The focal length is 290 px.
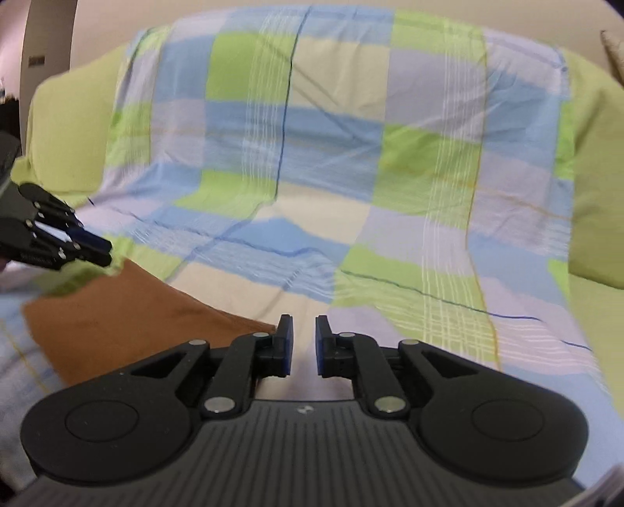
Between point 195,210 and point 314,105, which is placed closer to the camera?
point 195,210

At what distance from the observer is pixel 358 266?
23.3 centimetres

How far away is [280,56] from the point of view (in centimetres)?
34.9

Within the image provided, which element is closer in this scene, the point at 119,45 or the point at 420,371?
the point at 420,371

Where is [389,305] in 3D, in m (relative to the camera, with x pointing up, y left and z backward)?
(-0.037, -0.058, -0.197)

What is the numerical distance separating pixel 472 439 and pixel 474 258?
0.274 m

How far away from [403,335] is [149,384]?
155mm

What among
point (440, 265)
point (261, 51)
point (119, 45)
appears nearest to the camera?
point (440, 265)

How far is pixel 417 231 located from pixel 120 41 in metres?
1.015

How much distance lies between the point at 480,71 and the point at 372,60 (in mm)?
157

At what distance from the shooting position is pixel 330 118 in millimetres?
361

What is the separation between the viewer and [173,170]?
393 mm

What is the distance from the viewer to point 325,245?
25.7 centimetres

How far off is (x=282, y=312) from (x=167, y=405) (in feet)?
0.446

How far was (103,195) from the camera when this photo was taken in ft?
1.002

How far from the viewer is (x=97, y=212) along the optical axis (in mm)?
274

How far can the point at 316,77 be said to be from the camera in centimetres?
34.7

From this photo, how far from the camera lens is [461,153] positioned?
0.338 metres

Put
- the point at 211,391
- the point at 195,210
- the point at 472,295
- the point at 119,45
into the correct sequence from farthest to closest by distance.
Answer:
the point at 119,45 > the point at 195,210 > the point at 472,295 > the point at 211,391

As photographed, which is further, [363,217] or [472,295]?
[363,217]

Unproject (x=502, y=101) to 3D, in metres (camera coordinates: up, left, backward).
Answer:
(0.214, -0.276, -0.299)

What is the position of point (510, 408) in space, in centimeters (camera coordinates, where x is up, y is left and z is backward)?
(-3.3, -4.4, -4.5)

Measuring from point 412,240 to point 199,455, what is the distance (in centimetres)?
26.5
